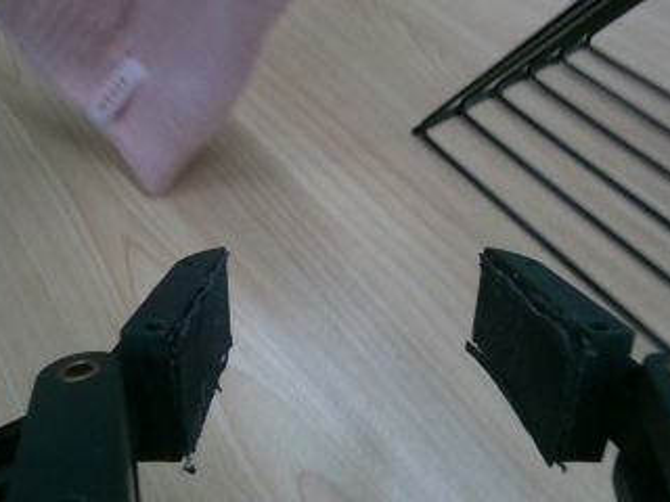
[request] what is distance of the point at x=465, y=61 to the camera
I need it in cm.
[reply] 30.1 cm
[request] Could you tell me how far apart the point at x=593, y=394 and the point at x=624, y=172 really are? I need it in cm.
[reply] 23.1 cm
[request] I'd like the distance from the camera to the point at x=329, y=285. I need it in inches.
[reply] 8.1 in
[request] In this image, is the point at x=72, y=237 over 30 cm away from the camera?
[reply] no
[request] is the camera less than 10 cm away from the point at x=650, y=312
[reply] no
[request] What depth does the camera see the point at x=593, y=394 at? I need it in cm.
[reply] 7.0 cm
